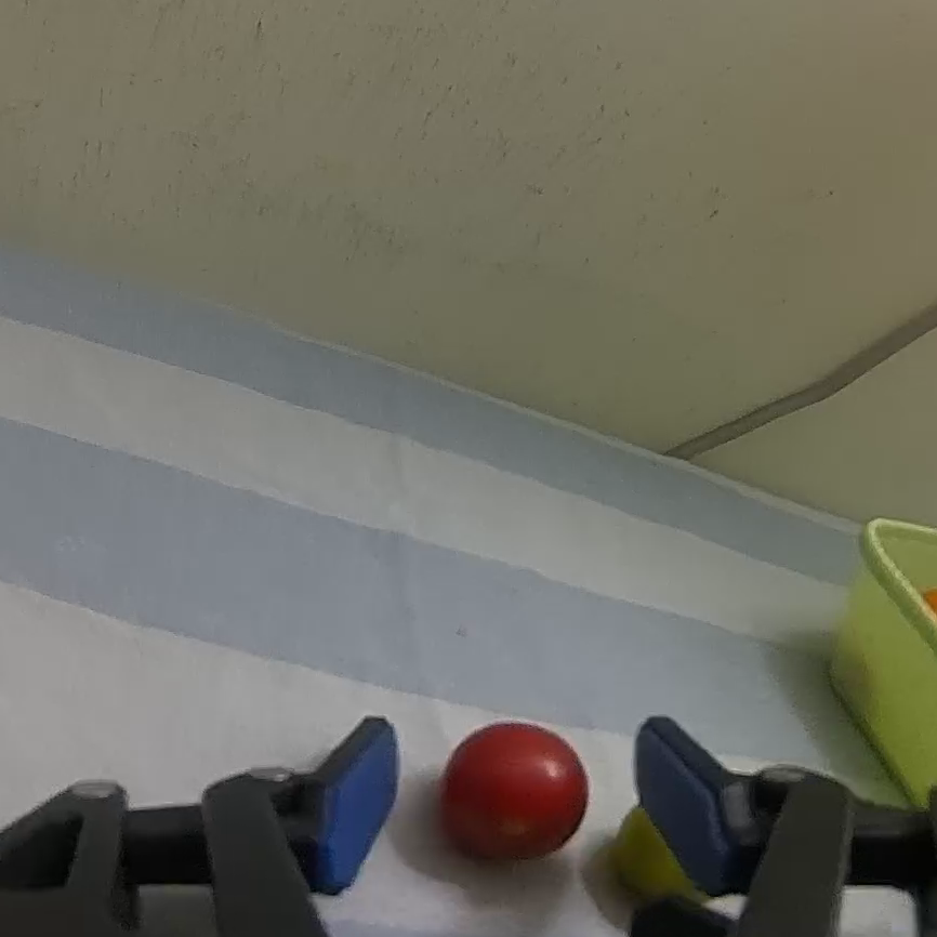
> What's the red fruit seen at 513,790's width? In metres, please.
approx. 0.03 metres
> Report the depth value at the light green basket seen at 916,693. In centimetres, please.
approx. 24 centimetres
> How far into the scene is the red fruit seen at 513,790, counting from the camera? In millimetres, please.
approx. 151 millimetres
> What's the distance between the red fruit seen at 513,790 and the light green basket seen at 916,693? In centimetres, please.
approx. 16 centimetres
